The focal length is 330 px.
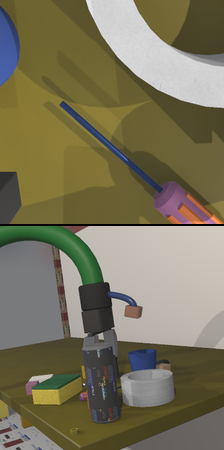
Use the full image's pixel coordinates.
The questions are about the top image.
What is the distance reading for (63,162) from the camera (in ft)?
0.591

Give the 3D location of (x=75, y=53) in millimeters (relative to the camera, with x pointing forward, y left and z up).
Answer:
(165, 18, 29)

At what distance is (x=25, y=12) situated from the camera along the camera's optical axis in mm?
162

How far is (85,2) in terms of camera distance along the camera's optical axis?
0.158 meters

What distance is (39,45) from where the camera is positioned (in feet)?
0.542

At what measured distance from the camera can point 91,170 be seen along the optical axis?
0.180m

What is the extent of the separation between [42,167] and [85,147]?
0.087 ft

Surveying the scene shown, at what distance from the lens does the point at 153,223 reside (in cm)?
18.5

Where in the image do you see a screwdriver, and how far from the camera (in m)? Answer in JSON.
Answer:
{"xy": [165, 194], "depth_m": 0.163}

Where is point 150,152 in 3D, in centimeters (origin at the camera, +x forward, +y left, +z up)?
(17.4, -2.0, -2.2)

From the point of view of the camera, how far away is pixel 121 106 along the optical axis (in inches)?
6.67

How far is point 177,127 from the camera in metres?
0.169

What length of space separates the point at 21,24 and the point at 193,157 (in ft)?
0.360

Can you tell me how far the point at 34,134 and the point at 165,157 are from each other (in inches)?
2.77
